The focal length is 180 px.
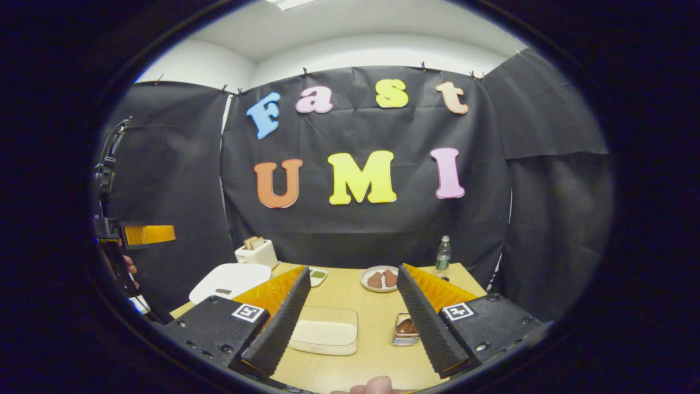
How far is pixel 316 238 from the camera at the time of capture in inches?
37.82

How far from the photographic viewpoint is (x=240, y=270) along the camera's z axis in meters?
0.494

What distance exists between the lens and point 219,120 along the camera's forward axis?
2.500ft

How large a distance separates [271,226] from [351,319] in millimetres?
759

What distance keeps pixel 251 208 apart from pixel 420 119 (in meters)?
1.190

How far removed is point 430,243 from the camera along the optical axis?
0.880m

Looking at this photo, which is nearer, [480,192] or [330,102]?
[480,192]

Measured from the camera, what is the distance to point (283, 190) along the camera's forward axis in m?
0.970

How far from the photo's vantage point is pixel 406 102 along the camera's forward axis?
89.6cm

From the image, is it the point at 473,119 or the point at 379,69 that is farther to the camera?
the point at 379,69

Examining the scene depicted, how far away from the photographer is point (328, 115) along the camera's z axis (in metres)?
0.935

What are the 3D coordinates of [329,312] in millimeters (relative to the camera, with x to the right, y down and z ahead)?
(-74, 442, 501)

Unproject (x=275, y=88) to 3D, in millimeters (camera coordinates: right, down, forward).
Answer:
(-509, -866, 886)

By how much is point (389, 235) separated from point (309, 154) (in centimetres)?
67.5

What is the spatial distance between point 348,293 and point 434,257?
551 mm

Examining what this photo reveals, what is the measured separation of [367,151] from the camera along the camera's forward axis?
943 mm
